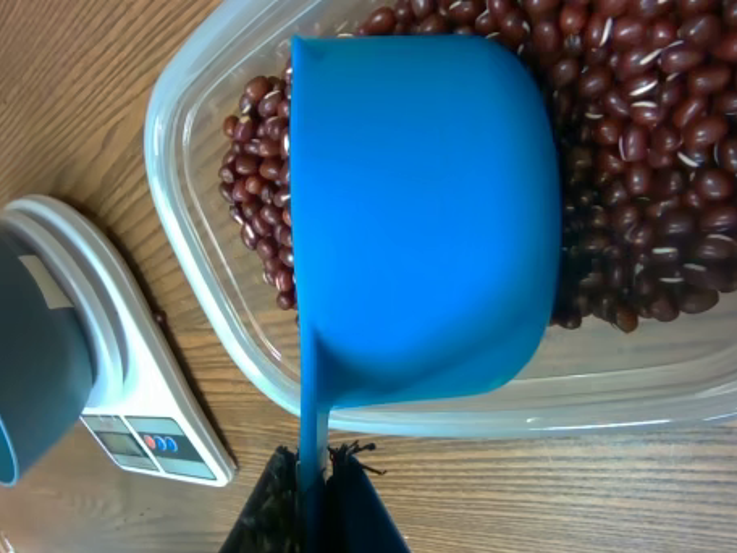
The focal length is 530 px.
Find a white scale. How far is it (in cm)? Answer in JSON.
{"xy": [144, 419], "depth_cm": 35.5}
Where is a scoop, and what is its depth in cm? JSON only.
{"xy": [424, 170], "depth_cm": 9.1}
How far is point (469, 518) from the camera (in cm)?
24.7
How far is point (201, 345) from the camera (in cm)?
31.5
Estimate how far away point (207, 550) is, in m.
0.440
